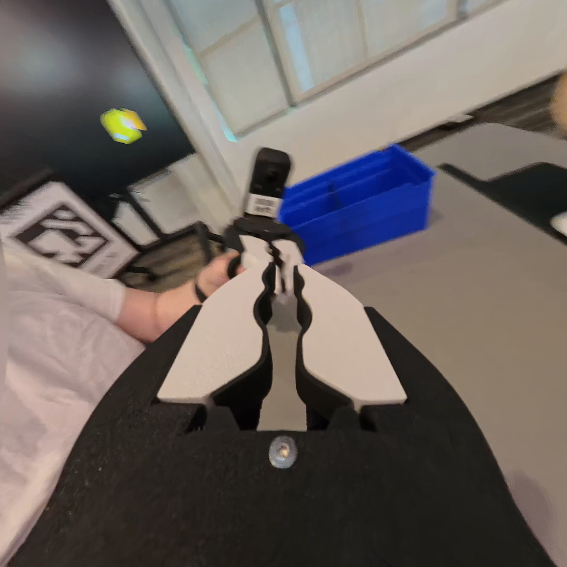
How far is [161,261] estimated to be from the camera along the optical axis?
2977 millimetres

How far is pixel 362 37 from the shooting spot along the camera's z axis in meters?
2.139

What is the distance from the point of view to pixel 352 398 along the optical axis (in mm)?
63

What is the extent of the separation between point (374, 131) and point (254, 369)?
122.19 inches

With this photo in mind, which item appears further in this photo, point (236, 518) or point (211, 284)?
point (211, 284)

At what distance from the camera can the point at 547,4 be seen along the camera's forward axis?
1976 mm

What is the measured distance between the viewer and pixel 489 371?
24.8 cm

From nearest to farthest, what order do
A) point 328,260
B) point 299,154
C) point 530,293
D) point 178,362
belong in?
point 178,362, point 530,293, point 328,260, point 299,154

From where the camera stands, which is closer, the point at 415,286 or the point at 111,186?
the point at 415,286

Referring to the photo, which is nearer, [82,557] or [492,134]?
[82,557]

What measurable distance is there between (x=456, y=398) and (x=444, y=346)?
0.267 metres

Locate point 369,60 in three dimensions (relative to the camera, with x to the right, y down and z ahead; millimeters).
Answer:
(794, -2059, 2232)

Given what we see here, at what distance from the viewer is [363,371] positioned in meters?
0.069

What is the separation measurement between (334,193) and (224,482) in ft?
1.967

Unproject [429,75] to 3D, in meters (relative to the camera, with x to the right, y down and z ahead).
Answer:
(1.364, -1.942, 2.252)

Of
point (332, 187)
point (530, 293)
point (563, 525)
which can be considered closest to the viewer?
point (563, 525)

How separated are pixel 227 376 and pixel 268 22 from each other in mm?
3028

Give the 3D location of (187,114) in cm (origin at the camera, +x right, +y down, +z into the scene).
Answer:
(-87.9, -154.2, 221.5)

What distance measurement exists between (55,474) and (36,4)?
1.882 m

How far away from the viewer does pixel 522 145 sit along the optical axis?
1.617 ft

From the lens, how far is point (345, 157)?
2.689m

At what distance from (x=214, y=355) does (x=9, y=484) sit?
12.80 inches

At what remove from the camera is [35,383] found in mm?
258
